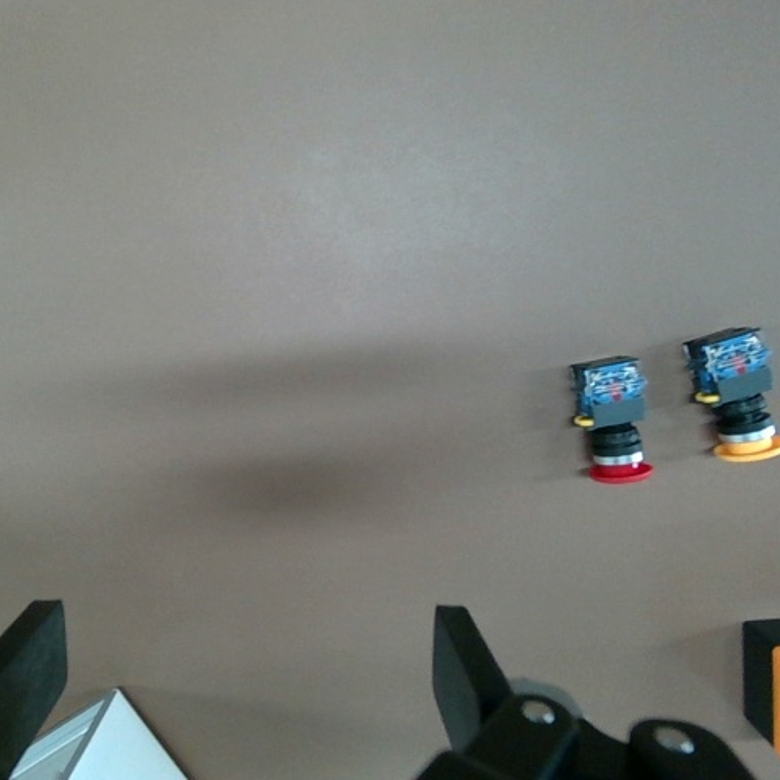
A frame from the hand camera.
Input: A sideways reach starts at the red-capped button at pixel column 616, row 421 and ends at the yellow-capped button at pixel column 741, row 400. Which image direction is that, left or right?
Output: Right
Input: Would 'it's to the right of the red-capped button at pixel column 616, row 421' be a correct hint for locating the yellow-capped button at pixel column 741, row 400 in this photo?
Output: Yes
